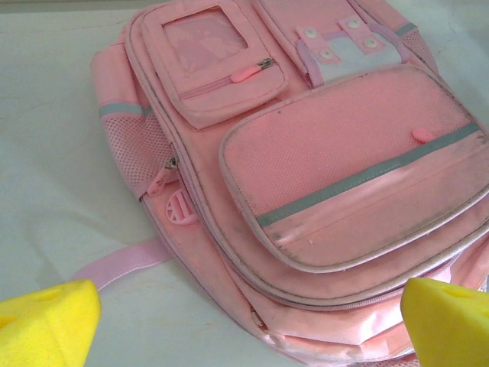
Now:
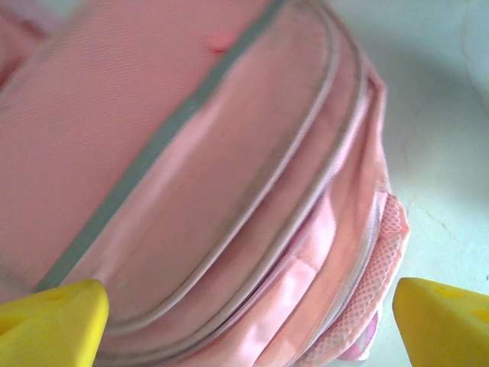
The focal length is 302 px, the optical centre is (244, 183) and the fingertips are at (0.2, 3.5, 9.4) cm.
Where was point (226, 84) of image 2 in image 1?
[420, 161]
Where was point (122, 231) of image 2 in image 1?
[324, 211]
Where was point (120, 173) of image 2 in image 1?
[334, 178]
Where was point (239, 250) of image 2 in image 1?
[388, 260]
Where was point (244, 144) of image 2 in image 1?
[421, 199]
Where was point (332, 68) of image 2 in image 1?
out of view
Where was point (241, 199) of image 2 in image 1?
[407, 230]
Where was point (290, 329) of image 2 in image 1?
[391, 335]
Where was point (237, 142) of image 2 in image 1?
[416, 196]
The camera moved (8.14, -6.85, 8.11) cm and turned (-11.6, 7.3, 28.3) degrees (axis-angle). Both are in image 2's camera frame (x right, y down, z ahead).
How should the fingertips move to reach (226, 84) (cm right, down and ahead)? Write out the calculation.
In image 1: (420, 161)
Lens distortion: small
Corrected for the turn = (420, 161) rotated by (11.6, -7.3, -28.3) degrees = (337, 30)
Disparity in x = 337 − 226 = 111 px
Pixels from centre = 337 − 244 = 93 px
Depth = (focal length × move right − pixels from centre × move ahead) ÷ disparity = (302 × 8.14 − 93 × 8.11) ÷ 111 = (2458.28 − 754.23) ÷ 111 = 1704.05 ÷ 111 = 15.4 cm
Right of the camera = (x − centre x) × depth ÷ focal length = (226 − 244) × 15.4 ÷ 302 = -0.9 cm
Down from the camera = (y − centre y) × depth ÷ focal length = (84 − 183) × 15.4 ÷ 302 = -5.0 cm
From the fingertips = (right, down, depth) − fingertips = (-0.9, -5.0, 15.4) − (0.2, 3.5, 9.4) = (-1.1, -8.5, 6.0) cm
Between the fingers? no
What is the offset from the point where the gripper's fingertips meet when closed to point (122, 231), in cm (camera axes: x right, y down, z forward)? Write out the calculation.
In image 1: (324, 211)
Lens distortion: small
Corrected for the turn = (324, 211) rotated by (11.6, -7.3, -28.3) degrees = (275, 120)
Disparity in x = 275 − 122 = 153 px
Pixels from centre = 275 − 244 = 31 px
Depth = (focal length × move right − pixels from centre × move ahead) ÷ disparity = (302 × 8.14 − 31 × 8.11) ÷ 153 = (2458.28 − 251.41) ÷ 153 = 2206.87 ÷ 153 = 14.4 cm
Right of the camera = (x − centre x) × depth ÷ focal length = (122 − 244) × 14.4 ÷ 302 = -5.8 cm
Down from the camera = (y − centre y) × depth ÷ focal length = (231 − 183) × 14.4 ÷ 302 = 2.3 cm
From the fingertips = (right, down, depth) − fingertips = (-5.8, 2.3, 14.4) − (0.2, 3.5, 9.4) = (-6.0, -1.2, 5.0) cm
Between the fingers? no
